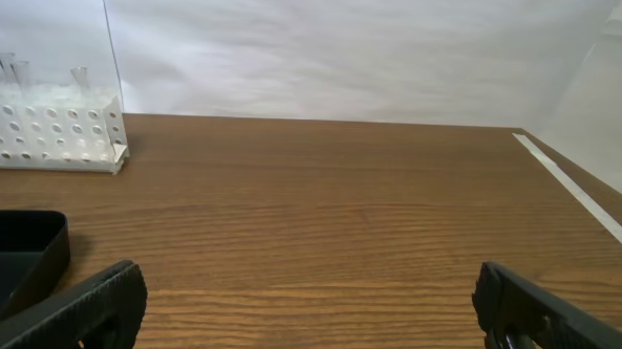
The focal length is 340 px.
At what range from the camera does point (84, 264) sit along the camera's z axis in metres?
0.309

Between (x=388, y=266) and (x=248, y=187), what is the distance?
200 mm

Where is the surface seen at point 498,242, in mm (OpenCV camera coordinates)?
(219, 79, 399)

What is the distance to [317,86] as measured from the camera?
60.6 cm

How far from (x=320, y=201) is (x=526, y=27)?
0.493m

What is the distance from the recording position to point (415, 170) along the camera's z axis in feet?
1.720

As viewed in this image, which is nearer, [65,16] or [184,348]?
[184,348]

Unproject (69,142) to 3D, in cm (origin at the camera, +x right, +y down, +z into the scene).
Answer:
(-29.3, -3.9, 41.2)

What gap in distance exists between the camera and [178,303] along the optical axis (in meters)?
0.286

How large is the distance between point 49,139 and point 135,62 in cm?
19.5

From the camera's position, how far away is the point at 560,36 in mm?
614

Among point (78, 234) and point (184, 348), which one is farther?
point (78, 234)

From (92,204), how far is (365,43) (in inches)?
18.26

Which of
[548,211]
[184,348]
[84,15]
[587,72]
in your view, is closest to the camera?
[184,348]

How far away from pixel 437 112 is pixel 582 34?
0.919 ft

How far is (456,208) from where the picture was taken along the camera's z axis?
1.479ft

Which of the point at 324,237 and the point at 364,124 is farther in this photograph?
the point at 364,124

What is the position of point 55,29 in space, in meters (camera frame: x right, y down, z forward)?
(-0.378, -0.214, 0.502)

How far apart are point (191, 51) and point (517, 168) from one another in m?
0.564

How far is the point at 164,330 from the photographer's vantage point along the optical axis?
0.264 meters

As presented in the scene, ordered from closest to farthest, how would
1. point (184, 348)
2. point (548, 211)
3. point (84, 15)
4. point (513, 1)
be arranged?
point (184, 348), point (548, 211), point (84, 15), point (513, 1)

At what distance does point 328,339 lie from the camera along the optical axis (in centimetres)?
27.3

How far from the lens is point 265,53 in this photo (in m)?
0.563
